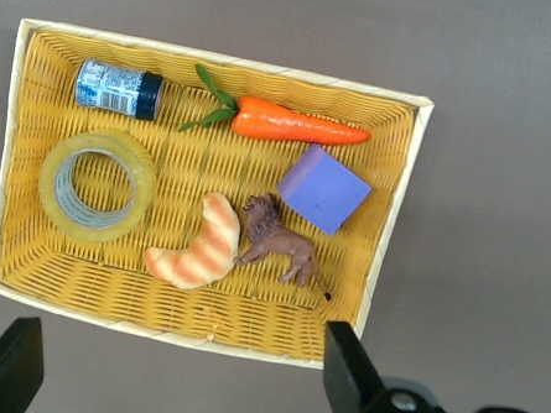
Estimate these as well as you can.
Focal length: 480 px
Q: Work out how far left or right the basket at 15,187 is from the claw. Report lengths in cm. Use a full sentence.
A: Centering the tool tip on the basket at 15,187 calls for a sideways translation of 19.3 centimeters left.
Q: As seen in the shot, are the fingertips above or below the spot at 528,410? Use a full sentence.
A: In the shot, the fingertips are above the spot at 528,410.
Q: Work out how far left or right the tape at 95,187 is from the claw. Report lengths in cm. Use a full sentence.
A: Centering the tool tip on the tape at 95,187 calls for a sideways translation of 12.3 centimeters left.
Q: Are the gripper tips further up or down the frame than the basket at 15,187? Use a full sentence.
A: In the frame, the gripper tips appear further down.
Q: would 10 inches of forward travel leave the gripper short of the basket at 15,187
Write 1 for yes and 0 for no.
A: 1
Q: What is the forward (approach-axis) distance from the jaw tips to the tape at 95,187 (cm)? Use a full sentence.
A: Along the tool axis, the tape at 95,187 sits beyond the tool tip by 36.8 centimeters.
